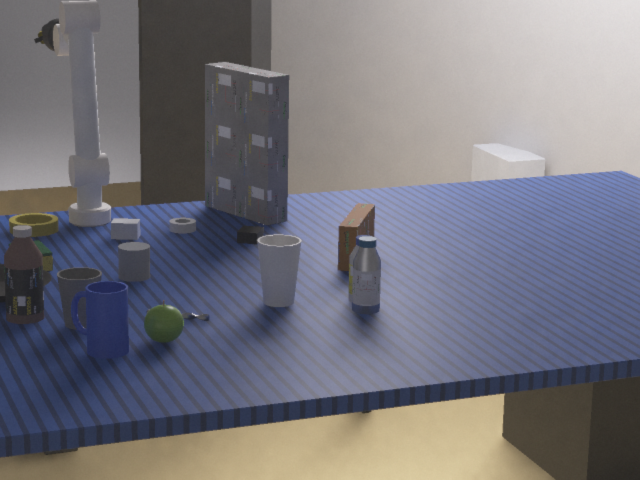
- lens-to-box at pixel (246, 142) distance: 10.5 feet
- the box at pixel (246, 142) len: 1.0 feet
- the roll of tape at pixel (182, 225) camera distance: 10.2 feet
